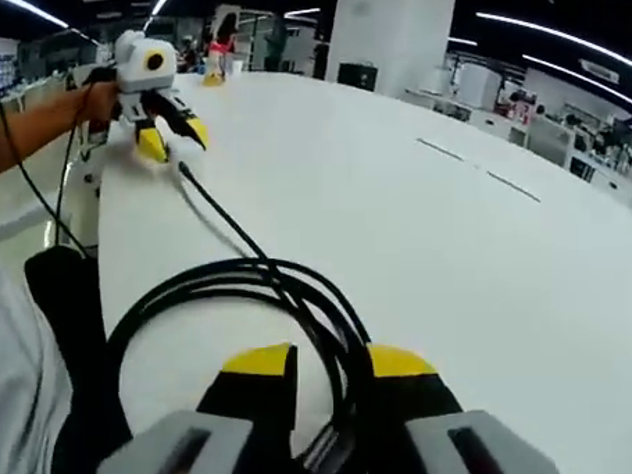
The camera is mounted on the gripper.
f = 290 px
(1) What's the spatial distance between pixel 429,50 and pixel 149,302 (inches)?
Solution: 148.1 inches
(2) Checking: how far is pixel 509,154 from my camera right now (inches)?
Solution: 26.5 inches
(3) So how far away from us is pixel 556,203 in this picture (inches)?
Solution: 16.1 inches
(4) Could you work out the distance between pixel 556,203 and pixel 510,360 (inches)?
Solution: 17.2 inches
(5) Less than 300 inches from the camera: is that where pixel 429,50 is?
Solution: yes
